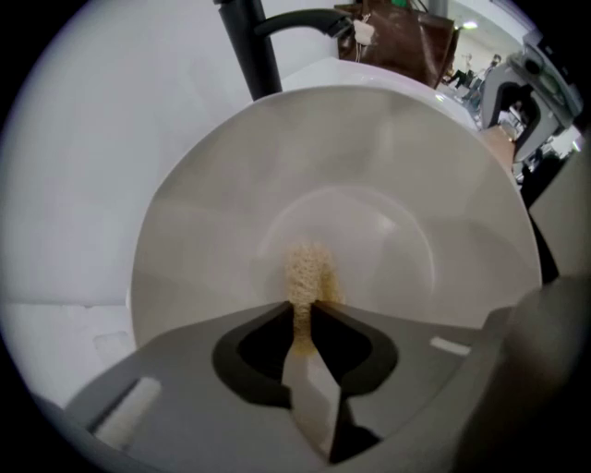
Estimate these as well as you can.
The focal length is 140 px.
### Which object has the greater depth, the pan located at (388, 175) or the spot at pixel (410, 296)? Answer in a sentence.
Out of the pan located at (388, 175) and the spot at pixel (410, 296), the one further from the camera is the pan located at (388, 175).

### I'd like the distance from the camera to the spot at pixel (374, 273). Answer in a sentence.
In camera coordinates, the spot at pixel (374, 273) has a depth of 11.3 centimetres.

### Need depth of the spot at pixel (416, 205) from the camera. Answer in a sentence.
Measured from the camera, the spot at pixel (416, 205) is 11.2 centimetres away.

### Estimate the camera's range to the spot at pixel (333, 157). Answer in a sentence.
The distance from the camera to the spot at pixel (333, 157) is 12.6 centimetres.

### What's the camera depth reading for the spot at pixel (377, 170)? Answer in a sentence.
The depth at the spot at pixel (377, 170) is 12.3 centimetres.

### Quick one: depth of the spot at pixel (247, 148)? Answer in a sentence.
Measured from the camera, the spot at pixel (247, 148) is 10.0 centimetres away.

